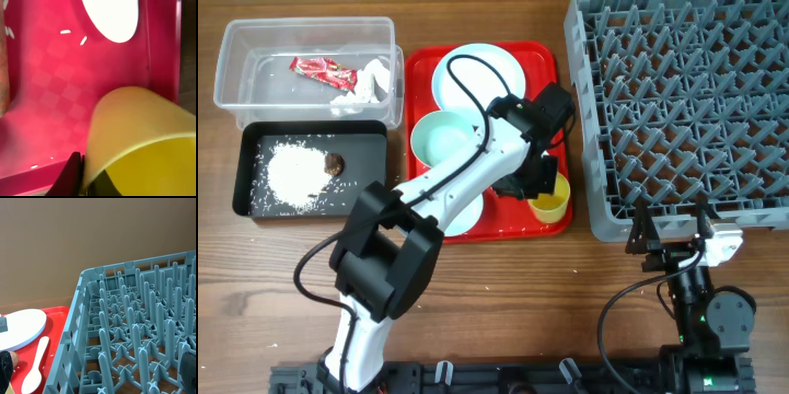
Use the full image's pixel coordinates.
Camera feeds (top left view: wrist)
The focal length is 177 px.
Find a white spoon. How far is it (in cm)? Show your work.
Pixel: (110, 19)
Endpoints: (92, 21), (137, 21)
Span in the image = 137 - 92 = 45 px
Physical span ~ 2.8 cm
Distance = focal length * physical span / span in the image = 177 * 2.8 / 45 = 11.0 cm
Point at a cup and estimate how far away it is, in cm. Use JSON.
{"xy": [157, 147], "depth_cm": 12.5}
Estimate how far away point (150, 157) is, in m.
0.124
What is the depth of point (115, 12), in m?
0.106
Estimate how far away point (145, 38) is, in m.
0.125
